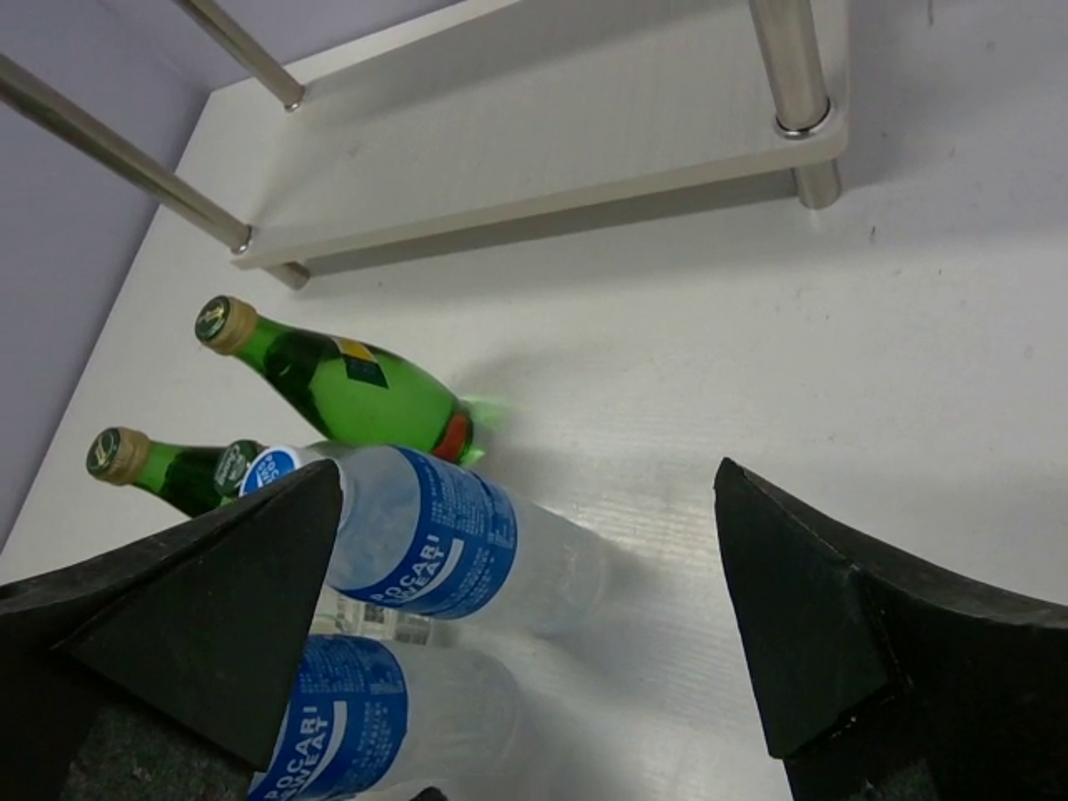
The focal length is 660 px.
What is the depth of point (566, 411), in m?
0.420
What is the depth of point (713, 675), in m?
0.321
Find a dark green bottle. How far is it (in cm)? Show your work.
Position in the image: (364, 396)
Opposite edges: (318, 429), (348, 341)
Span in the image = sqrt((348 - 318)^2 + (429 - 341)^2) = 93 px
Physical span: about 5.2 cm
Depth = focal length * physical span / span in the image = 660 * 5.2 / 93 = 36.9 cm
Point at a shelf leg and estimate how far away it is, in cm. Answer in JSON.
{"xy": [785, 24], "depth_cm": 28.6}
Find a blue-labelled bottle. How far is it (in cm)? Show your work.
Position in the image: (436, 541)
Opposite edges: (400, 607), (448, 463)
Span in the image = sqrt((448 - 400)^2 + (607 - 463)^2) = 152 px
Physical span: about 5.8 cm
Depth = focal length * physical span / span in the image = 660 * 5.8 / 152 = 25.2 cm
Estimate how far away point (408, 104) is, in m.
0.523
